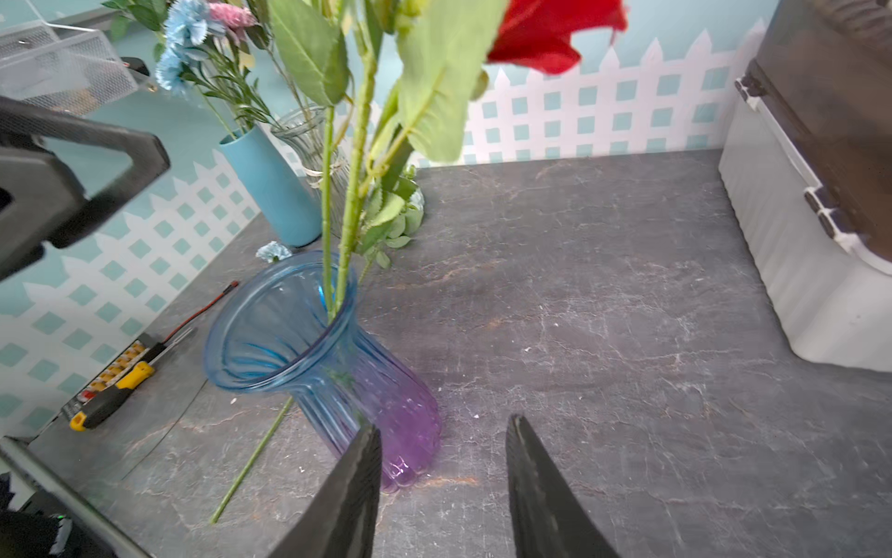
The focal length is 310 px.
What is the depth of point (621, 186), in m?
0.527
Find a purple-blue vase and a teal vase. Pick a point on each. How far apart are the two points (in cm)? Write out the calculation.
Purple-blue vase: at (274, 347), depth ≈ 22.6 cm
Teal vase: at (277, 189), depth ≈ 57.8 cm
Offset in the image plane ≈ 26.3 cm
Depth offset = 57.8 - 22.6 = 35.2 cm
Distance = sqrt(offset in the image plane^2 + depth offset^2) = sqrt(26.3^2 + 35.2^2) = 43.9 cm
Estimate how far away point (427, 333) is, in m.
0.432
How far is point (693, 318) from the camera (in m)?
0.353
